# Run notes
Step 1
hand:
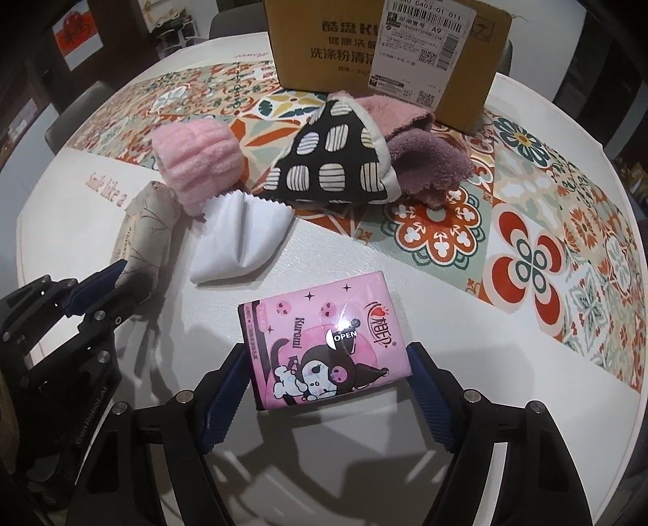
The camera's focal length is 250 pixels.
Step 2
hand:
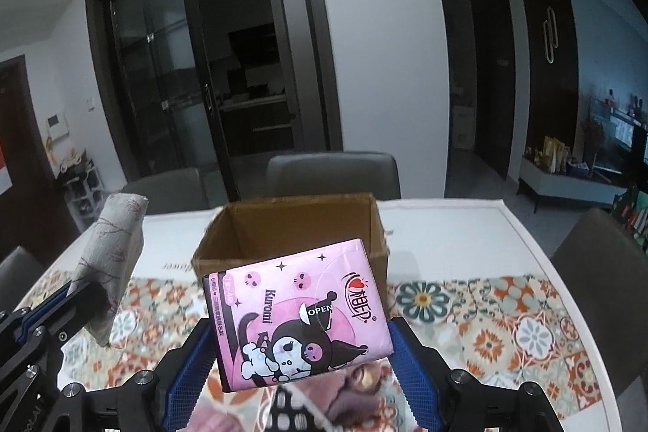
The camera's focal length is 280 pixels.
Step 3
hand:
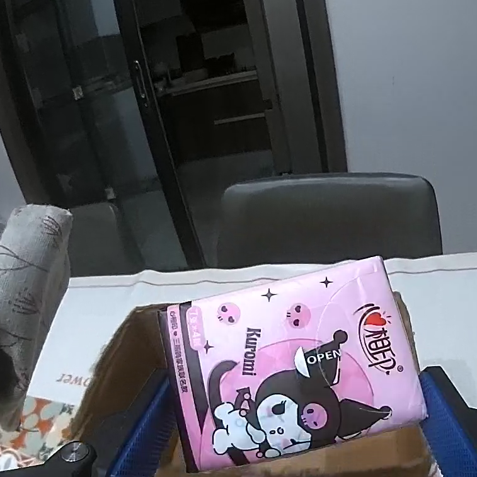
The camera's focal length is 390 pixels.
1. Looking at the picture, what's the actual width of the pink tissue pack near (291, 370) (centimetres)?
4.8
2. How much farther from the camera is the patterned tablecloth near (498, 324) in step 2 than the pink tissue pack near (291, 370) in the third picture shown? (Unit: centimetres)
22.8
